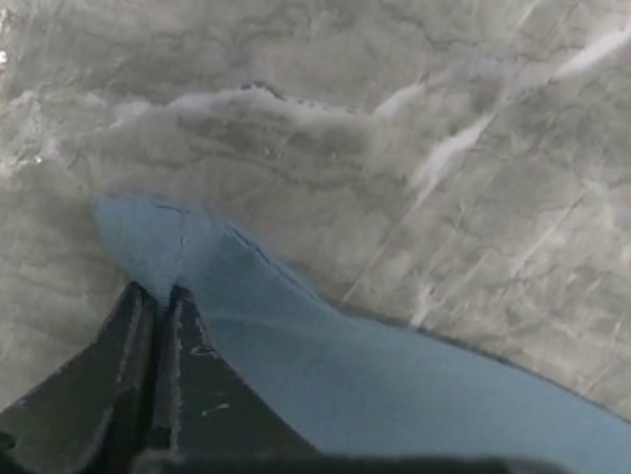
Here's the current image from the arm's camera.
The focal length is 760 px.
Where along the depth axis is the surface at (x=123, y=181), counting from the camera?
approx. 14.4 cm
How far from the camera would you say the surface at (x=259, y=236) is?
approx. 15.5 cm
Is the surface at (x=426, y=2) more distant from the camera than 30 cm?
no
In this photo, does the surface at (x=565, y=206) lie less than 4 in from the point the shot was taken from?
no
